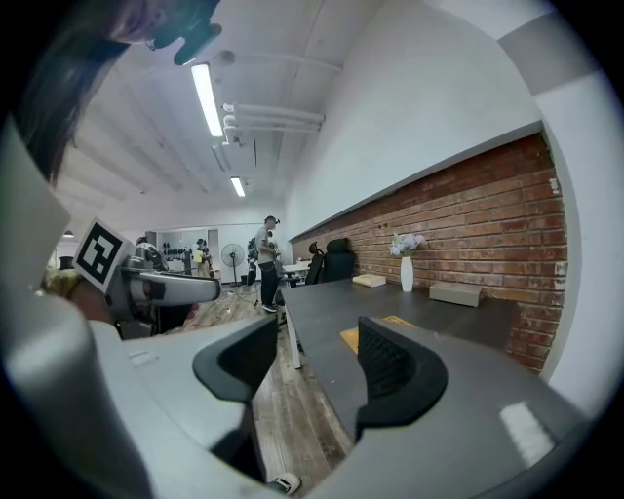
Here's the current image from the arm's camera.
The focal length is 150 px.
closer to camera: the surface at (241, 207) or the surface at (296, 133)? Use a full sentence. In the depth comparison of the surface at (241, 207) and the surface at (296, 133), the closer one is the surface at (296, 133).
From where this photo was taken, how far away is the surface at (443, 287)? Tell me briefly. The surface at (443, 287) sits 0.56 m from the camera.
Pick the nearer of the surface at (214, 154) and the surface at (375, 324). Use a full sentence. Comparing the surface at (214, 154) with the surface at (375, 324), the nearer to the camera is the surface at (375, 324).
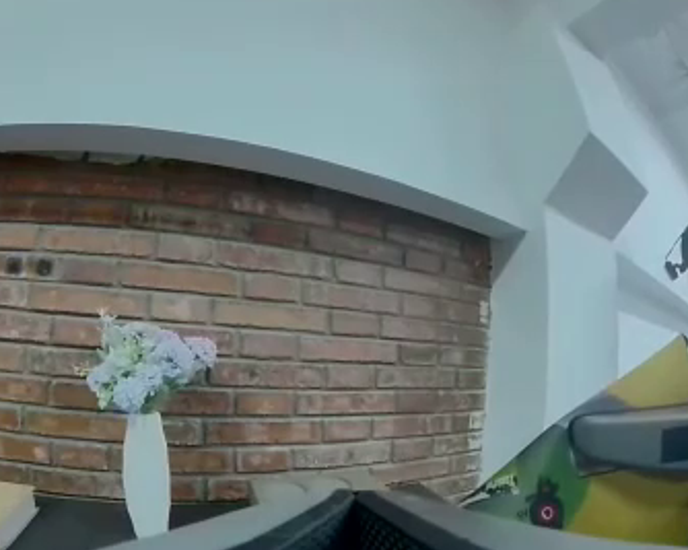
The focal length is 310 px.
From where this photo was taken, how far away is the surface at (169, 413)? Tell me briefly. The surface at (169, 413) sits 0.51 m from the camera.
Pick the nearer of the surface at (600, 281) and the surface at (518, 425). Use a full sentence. Comparing the surface at (600, 281) with the surface at (518, 425), the nearer to the camera is the surface at (518, 425).
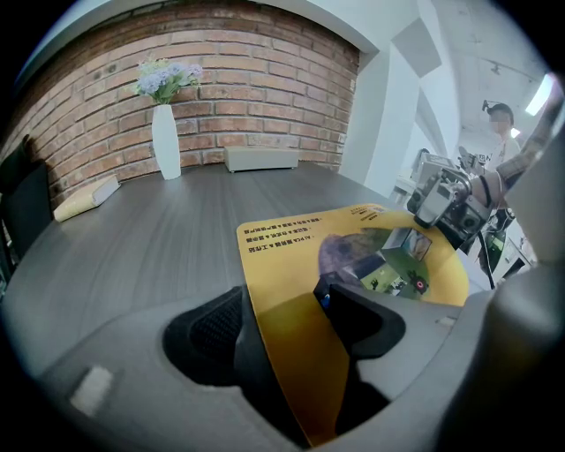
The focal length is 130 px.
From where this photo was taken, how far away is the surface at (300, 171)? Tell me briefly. The surface at (300, 171) sits 0.45 m from the camera.
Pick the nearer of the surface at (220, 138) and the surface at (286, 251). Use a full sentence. Comparing the surface at (220, 138) with the surface at (286, 251), the nearer to the camera is the surface at (286, 251).
